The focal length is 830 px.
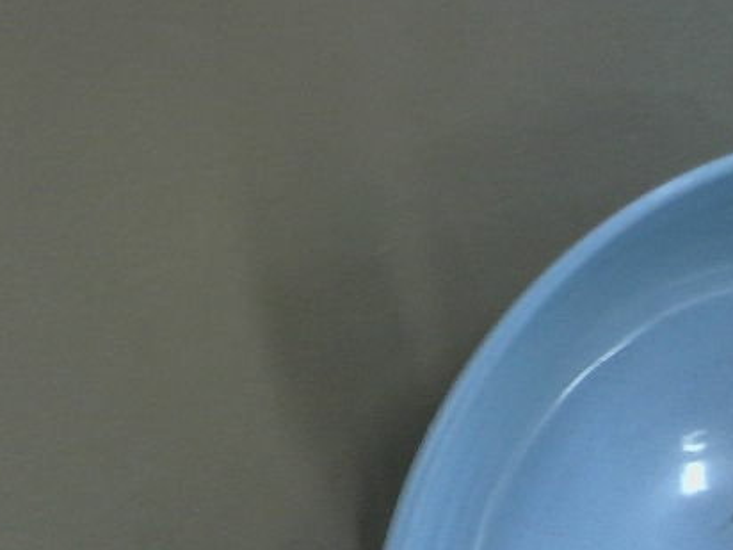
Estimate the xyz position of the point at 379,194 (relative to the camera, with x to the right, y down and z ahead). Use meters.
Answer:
(0.003, -0.016, 0.168)

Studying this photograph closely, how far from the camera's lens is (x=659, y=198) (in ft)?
0.55

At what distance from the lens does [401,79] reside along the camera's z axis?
0.17 metres

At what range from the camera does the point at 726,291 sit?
174 millimetres

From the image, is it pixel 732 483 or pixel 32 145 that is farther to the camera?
pixel 732 483

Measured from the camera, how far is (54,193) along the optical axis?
155 mm

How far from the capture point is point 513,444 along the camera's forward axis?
17.0 centimetres

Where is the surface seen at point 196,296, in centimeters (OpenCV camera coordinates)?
(-3.4, 0.4, 16.2)

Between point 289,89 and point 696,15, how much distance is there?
90 mm

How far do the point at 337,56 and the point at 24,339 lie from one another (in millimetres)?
82

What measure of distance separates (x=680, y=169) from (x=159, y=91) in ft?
0.36

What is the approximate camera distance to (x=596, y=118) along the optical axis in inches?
6.96

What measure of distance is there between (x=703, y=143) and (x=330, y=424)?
10.0 cm

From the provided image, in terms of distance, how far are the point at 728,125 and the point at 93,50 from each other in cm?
13.4

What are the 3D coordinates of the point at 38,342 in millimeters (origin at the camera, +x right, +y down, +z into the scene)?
(-63, 13, 156)

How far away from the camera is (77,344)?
0.16 meters

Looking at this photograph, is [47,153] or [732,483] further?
[732,483]

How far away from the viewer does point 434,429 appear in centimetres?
17.0

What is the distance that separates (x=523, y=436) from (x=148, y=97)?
10.1 centimetres

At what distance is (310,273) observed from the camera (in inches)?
6.54
